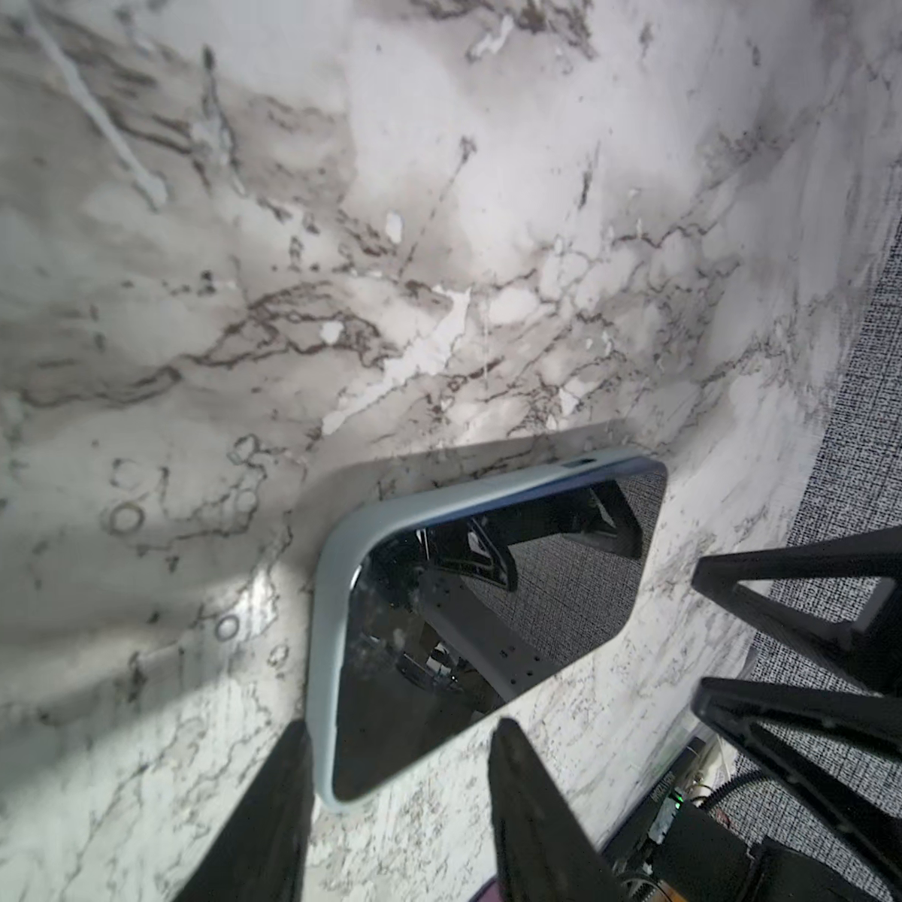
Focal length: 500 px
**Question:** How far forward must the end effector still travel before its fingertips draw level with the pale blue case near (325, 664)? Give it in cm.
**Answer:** 2

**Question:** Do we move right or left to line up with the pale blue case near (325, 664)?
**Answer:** left

